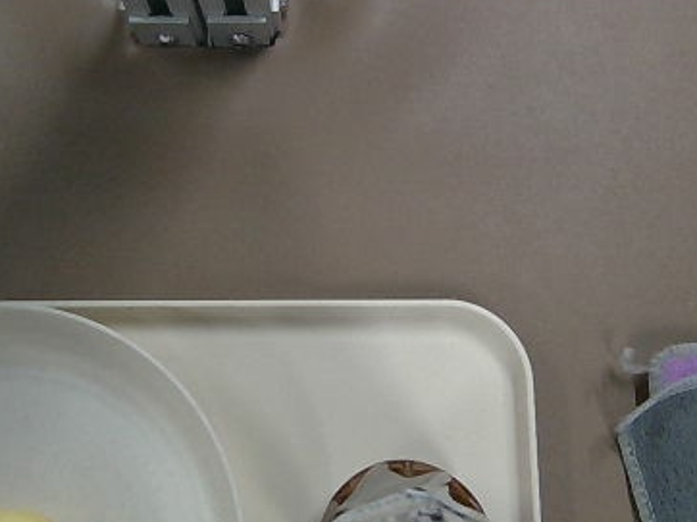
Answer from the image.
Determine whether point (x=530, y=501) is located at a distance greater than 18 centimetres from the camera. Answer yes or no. yes
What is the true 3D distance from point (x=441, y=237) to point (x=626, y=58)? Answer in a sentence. That's roughly 12.1 centimetres.
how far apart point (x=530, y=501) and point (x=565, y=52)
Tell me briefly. approx 19.9 centimetres
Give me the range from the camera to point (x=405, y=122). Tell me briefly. Roughly 39.7 centimetres.
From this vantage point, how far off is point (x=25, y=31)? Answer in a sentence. The depth is 40.7 centimetres.
